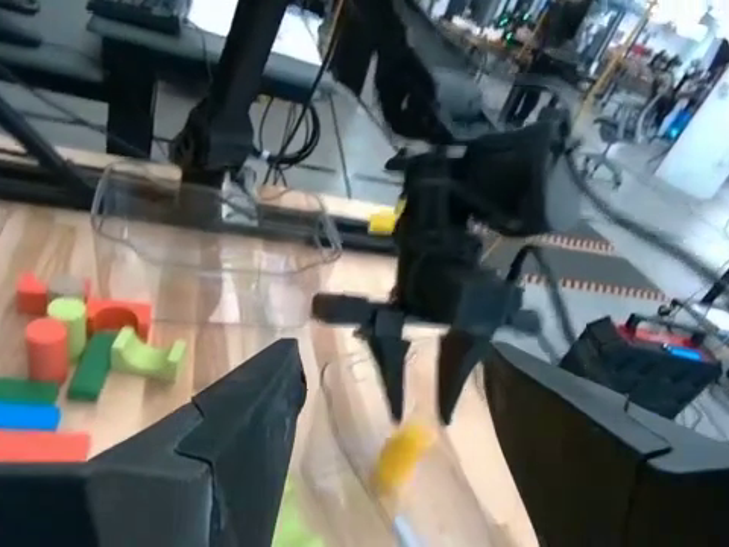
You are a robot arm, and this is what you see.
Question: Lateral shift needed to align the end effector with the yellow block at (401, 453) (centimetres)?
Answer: right 3.2 cm

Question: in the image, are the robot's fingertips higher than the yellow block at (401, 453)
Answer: yes

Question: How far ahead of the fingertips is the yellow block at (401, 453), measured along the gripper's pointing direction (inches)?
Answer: approx. 10.1 in

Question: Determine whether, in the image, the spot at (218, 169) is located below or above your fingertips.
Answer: above

